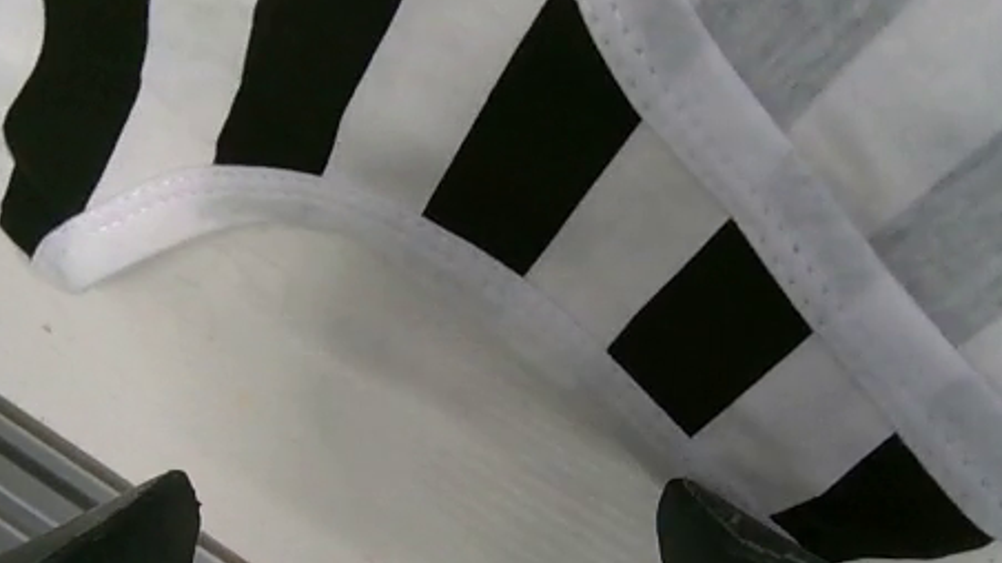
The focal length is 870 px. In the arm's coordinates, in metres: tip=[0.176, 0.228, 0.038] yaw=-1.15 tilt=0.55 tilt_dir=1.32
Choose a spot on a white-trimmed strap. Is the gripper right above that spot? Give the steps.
White-trimmed strap: pixel (750, 145)
Going straight down, the gripper lands at: (486, 426)
Error right in the picture ≈ 0.040 m
Error up in the picture ≈ 0.060 m
Picture right, in the arm's axes = (cos(yaw), sin(yaw)) = (cos(-1.15), sin(-1.15)) = (0.408, -0.913)
Picture up, in the arm's axes = (-sin(yaw), cos(yaw)) = (0.913, 0.408)
Move = error right · picture right + error up · picture up = 0.040 · (0.408, -0.913) + 0.060 · (0.913, 0.408) = (0.071, -0.012) m
New position = tip + move = (0.176, 0.228) + (0.071, -0.012) = (0.247, 0.216) m
Distance to move = √(0.071² + (-0.012)²) = 0.072 m
Lined up (within 0.02 m)? 0.072 ≥ 0.02, so no
